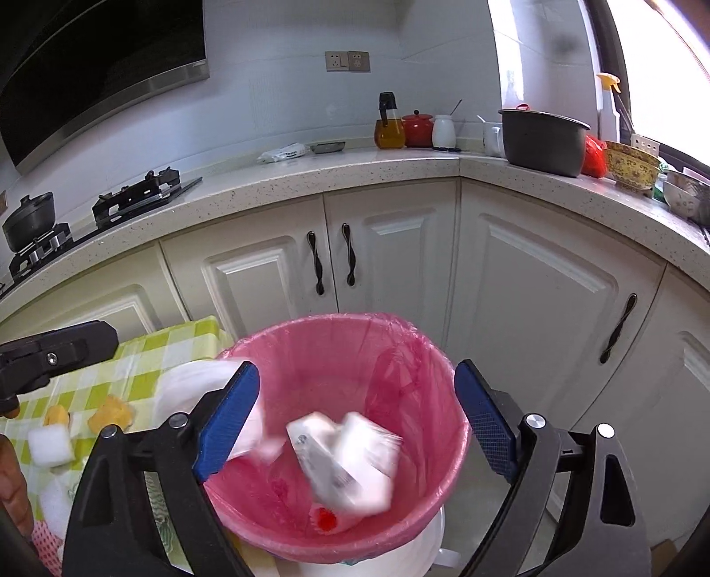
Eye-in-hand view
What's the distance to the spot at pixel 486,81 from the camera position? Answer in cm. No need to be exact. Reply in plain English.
The spot at pixel 486,81 has a depth from the camera of 52 cm.
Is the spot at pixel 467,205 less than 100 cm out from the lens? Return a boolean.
True
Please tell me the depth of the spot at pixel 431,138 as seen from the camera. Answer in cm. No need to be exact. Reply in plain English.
The z-distance from the camera to the spot at pixel 431,138 is 71 cm.
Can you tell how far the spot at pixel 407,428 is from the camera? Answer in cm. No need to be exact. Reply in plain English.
Relative to the camera, the spot at pixel 407,428 sits at a depth of 31 cm.
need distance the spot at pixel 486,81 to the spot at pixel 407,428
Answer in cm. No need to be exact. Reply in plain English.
Measured point to point, the spot at pixel 486,81 and the spot at pixel 407,428 are 84 cm apart.
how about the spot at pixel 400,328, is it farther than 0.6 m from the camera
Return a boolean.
False
